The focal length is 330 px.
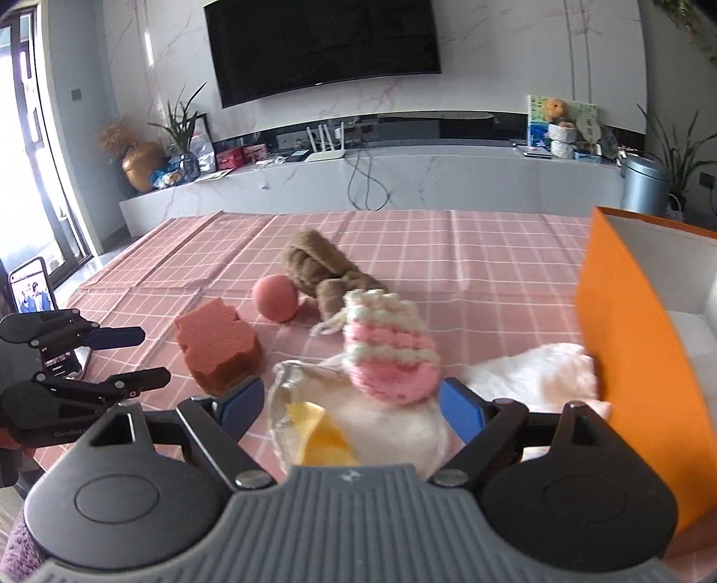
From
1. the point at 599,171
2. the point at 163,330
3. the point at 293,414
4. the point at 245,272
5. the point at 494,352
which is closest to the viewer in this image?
the point at 293,414

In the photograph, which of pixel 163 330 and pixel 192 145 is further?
pixel 192 145

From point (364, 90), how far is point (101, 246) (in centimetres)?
219.0

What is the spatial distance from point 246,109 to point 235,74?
0.254 m

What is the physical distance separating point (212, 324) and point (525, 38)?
180.7cm

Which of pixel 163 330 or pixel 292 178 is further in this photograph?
pixel 292 178

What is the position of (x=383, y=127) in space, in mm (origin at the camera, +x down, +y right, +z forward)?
(-925, 153, 1599)

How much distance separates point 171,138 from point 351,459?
2435mm

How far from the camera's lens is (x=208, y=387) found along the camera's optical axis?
0.936 ft

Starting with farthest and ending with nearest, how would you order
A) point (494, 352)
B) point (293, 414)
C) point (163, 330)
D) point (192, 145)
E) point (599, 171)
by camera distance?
1. point (192, 145)
2. point (599, 171)
3. point (163, 330)
4. point (494, 352)
5. point (293, 414)

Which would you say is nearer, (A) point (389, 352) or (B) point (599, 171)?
(A) point (389, 352)

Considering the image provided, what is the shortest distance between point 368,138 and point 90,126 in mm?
2115

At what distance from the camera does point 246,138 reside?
1806 mm

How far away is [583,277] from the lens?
0.979 ft

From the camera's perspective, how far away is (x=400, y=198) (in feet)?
5.111

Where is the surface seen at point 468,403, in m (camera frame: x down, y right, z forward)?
(0.033, 0.038, 0.104)

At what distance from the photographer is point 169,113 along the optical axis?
1611 mm

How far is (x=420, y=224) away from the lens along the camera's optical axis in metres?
0.540

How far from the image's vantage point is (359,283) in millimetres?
313

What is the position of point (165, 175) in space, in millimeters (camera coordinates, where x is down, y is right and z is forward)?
(-840, -1245, 1845)

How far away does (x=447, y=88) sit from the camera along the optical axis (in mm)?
1383

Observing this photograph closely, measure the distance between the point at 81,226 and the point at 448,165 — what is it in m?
2.562

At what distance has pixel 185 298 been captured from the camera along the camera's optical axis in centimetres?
44.7
